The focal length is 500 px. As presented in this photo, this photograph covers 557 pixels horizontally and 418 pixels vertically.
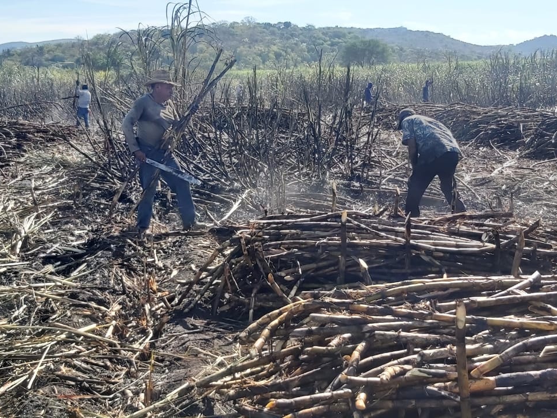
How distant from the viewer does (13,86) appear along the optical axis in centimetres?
2043

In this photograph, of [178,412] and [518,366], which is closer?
[518,366]

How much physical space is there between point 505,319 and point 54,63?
161ft

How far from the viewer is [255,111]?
22.6 ft

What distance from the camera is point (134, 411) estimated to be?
254 cm

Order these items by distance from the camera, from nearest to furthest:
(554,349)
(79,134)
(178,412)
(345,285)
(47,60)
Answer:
(554,349) < (178,412) < (345,285) < (79,134) < (47,60)

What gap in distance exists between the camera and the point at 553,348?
2001 mm

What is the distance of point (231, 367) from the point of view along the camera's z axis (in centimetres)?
223

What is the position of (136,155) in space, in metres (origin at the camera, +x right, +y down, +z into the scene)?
(-1.42, -0.53, 5.03)

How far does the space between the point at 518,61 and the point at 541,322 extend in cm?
1976

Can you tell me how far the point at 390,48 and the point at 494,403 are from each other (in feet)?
213

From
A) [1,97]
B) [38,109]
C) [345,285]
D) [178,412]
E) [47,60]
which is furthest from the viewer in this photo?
[47,60]

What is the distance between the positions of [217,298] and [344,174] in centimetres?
430

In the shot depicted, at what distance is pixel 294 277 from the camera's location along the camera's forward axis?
11.6 feet

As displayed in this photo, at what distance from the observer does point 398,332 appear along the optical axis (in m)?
2.17

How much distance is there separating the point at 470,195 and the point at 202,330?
482 cm

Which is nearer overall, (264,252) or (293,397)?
(293,397)

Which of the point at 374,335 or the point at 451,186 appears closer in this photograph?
the point at 374,335

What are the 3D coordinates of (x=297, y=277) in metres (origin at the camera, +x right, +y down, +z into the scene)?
(0.14, 0.48, 3.54)

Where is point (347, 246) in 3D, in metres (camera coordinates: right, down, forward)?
(0.48, 0.26, 3.44)

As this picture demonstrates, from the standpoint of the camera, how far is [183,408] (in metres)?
2.49

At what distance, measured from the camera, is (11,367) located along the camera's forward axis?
2.67 metres

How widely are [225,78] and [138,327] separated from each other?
19.2 feet
